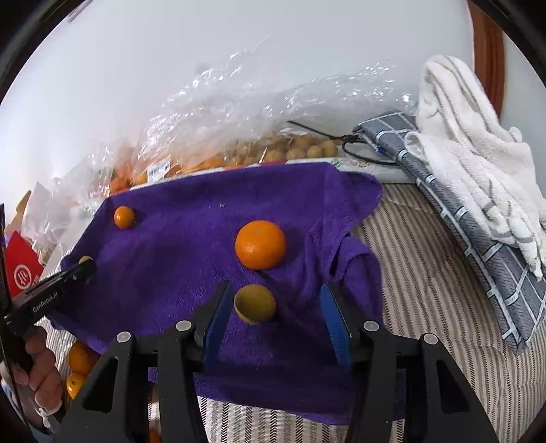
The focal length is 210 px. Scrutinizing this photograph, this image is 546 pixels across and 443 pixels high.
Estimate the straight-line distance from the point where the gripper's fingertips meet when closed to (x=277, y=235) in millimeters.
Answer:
42

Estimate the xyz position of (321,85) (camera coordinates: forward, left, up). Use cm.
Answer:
(19.6, -5.1, 16.8)

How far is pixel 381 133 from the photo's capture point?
0.204m

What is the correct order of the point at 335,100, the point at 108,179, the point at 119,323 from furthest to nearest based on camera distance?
the point at 108,179
the point at 335,100
the point at 119,323

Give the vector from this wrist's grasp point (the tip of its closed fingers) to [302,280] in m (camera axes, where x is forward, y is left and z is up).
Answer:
(0.023, -0.018, 0.000)

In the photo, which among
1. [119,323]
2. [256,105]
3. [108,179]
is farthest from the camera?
[108,179]

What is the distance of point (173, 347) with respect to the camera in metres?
0.061

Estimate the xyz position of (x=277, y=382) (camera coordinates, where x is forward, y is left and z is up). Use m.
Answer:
(0.102, 0.000, -0.089)

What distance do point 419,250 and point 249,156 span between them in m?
0.234

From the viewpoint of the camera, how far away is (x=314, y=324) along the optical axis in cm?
12.7

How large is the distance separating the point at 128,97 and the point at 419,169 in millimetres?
485

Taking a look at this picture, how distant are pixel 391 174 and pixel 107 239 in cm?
38.4

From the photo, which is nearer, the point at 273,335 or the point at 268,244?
the point at 273,335

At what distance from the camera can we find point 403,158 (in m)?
0.176

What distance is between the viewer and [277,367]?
11.2 centimetres

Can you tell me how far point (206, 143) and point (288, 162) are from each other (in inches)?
5.42

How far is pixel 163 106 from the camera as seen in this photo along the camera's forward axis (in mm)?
289

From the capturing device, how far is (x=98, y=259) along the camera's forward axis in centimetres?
20.8

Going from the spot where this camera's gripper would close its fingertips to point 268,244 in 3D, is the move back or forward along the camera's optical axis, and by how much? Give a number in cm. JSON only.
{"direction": "forward", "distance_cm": 2.2}

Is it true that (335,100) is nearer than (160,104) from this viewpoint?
Yes

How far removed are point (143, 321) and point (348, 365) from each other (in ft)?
0.546

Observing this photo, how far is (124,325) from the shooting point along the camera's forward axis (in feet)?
0.464

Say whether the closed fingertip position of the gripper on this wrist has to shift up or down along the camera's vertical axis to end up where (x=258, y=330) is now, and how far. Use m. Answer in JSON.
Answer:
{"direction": "down", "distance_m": 0.030}

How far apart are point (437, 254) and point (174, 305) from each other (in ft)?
0.770

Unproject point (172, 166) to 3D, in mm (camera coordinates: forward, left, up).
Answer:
(285, 160, 101)

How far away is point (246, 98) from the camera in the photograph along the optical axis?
9.93 inches

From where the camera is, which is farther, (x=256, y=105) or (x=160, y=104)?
(x=160, y=104)
